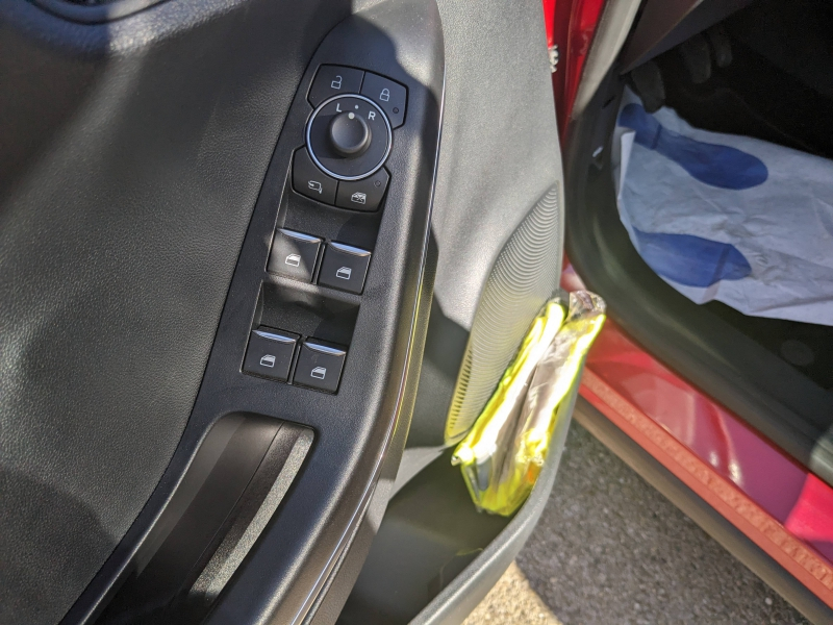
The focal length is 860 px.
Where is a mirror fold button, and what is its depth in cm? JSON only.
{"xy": [311, 179], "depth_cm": 46.1}
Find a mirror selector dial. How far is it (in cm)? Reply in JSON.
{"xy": [349, 136], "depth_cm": 45.8}
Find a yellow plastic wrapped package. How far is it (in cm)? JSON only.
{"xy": [527, 405], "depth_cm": 65.7}
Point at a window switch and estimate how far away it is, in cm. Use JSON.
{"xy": [294, 254], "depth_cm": 46.1}
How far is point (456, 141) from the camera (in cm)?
50.5
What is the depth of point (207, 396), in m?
0.452
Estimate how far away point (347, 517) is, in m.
0.449
